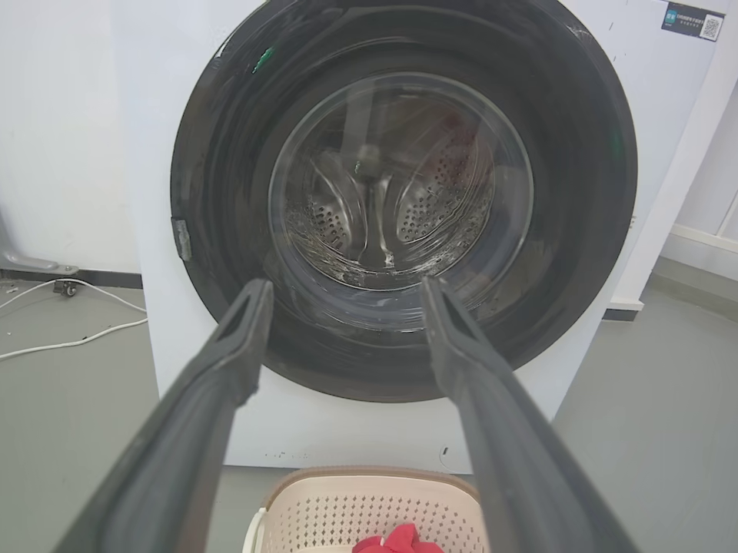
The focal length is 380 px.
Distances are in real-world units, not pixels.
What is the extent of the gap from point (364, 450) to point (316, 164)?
18.07 inches

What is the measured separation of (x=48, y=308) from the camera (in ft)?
3.238

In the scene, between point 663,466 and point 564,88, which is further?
point 663,466

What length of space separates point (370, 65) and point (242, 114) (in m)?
0.135

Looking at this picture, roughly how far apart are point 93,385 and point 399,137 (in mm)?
813

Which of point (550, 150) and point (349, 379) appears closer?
point (550, 150)

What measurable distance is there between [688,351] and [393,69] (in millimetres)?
1329

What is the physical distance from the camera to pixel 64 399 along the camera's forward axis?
2.416 feet

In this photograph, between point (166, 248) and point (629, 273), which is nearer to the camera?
point (166, 248)

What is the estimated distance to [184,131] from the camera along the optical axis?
36.3 cm

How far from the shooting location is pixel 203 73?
342 millimetres

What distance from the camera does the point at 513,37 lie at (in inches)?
13.21

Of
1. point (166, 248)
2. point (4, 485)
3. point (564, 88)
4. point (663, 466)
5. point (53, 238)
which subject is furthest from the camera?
point (53, 238)

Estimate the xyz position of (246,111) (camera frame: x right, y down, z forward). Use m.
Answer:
(-0.121, -0.163, 0.362)

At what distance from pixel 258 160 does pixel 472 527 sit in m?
0.537

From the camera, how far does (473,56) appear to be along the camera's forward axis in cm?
35.2

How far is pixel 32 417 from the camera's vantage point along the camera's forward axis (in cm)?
68.9

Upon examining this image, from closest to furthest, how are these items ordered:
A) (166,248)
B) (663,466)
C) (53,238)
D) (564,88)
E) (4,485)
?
(564,88) < (166,248) < (4,485) < (663,466) < (53,238)

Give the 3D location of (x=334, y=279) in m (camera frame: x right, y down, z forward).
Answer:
(-0.049, 0.004, 0.518)

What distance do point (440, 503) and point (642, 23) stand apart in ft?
2.050

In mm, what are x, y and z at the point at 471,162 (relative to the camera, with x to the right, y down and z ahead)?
(122, -137, 453)

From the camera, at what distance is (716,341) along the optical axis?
4.090ft

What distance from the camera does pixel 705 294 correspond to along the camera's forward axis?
154.5 centimetres
